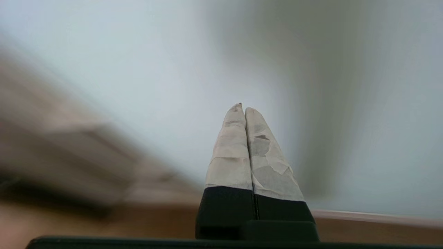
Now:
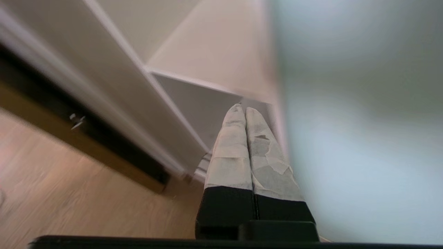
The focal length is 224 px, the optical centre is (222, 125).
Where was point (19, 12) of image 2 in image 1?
out of view
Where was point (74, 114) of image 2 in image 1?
out of view
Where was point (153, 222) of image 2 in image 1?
out of view
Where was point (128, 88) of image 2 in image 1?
[37, 149]
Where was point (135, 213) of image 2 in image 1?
out of view
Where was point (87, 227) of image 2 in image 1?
out of view
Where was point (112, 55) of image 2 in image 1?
[14, 129]
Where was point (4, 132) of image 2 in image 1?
out of view
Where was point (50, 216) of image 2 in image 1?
out of view
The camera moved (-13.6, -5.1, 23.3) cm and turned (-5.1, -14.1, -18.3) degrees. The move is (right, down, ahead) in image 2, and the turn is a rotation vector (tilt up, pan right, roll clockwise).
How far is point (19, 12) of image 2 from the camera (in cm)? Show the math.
Same point in image 1: out of view, so can't triangulate
Estimated depth: about 33.7 cm
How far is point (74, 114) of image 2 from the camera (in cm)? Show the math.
Same point in image 1: out of view, so can't triangulate
Estimated depth: about 57.6 cm
